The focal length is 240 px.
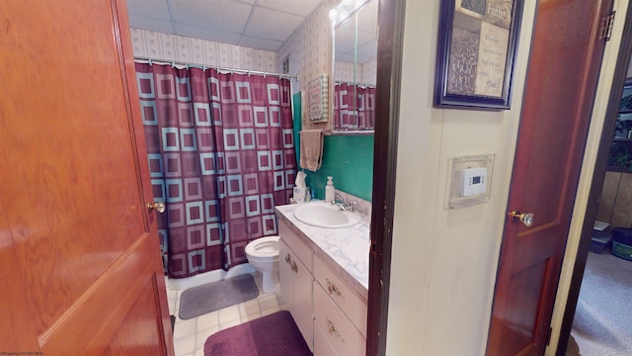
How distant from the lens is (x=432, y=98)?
630 mm

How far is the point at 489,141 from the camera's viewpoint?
78cm

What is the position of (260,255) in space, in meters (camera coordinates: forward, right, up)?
(1.92, -0.45, -0.62)

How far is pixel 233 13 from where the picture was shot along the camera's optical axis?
1917 millimetres

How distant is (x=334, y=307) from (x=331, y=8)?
187 centimetres

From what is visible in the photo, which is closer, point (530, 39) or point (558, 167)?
point (530, 39)

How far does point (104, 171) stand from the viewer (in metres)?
0.68

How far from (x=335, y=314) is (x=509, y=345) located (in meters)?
0.82

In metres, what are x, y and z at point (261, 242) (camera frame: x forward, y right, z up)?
(2.16, -0.50, -0.59)

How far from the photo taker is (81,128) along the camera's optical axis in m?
0.60

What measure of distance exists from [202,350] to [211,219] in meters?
1.00

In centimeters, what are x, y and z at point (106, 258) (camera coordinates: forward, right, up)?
(66, -59, -22)

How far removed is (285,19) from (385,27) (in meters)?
1.77

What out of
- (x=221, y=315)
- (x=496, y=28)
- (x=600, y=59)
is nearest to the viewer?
(x=496, y=28)

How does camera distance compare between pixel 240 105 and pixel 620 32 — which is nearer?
pixel 620 32

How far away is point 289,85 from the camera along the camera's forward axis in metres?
2.28

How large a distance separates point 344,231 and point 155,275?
2.89 feet

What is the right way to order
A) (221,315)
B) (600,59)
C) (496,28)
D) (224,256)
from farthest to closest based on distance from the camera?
(224,256)
(221,315)
(600,59)
(496,28)

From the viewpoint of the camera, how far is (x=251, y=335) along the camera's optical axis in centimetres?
161

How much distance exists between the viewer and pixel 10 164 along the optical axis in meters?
0.41

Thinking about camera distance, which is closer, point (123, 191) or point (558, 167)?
point (123, 191)

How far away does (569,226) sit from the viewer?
1.16 metres

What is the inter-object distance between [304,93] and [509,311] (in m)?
2.01
